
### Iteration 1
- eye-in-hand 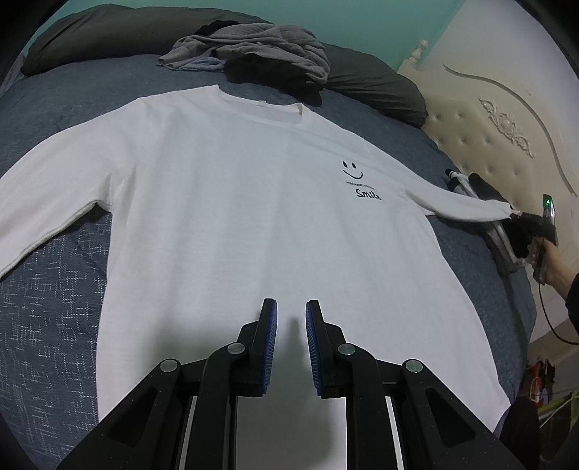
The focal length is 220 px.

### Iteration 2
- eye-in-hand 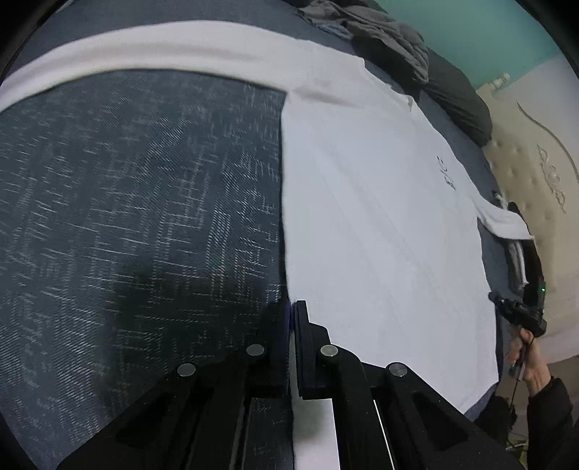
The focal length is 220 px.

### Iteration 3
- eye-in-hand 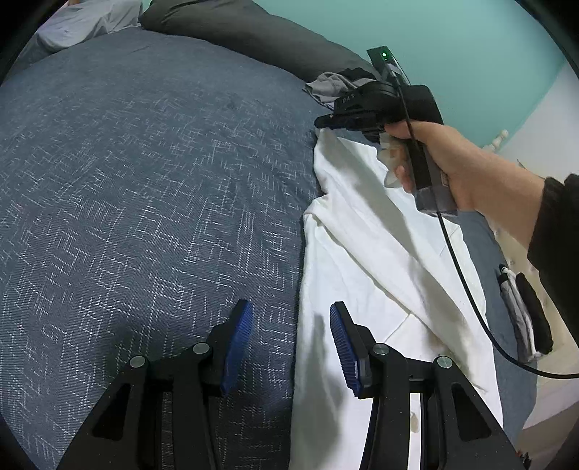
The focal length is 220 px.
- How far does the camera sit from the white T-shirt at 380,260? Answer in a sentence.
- The photo places the white T-shirt at 380,260 at a depth of 20.0 cm.
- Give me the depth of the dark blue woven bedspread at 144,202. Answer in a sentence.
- The depth of the dark blue woven bedspread at 144,202 is 12.1 cm.
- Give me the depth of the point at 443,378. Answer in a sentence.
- The camera is separated from the point at 443,378 by 5.2 cm.
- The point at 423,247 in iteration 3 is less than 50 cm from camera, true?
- yes
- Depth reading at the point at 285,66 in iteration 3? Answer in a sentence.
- The camera sees the point at 285,66 in iteration 3 at a depth of 51.2 cm.
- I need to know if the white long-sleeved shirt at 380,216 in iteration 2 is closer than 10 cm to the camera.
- no
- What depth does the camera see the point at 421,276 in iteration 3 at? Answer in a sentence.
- In camera coordinates, the point at 421,276 in iteration 3 has a depth of 22.0 cm.
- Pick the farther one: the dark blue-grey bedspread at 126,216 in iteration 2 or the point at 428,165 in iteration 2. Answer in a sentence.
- As for the dark blue-grey bedspread at 126,216 in iteration 2 and the point at 428,165 in iteration 2, the farther away is the point at 428,165 in iteration 2.
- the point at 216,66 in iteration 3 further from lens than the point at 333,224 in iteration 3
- yes
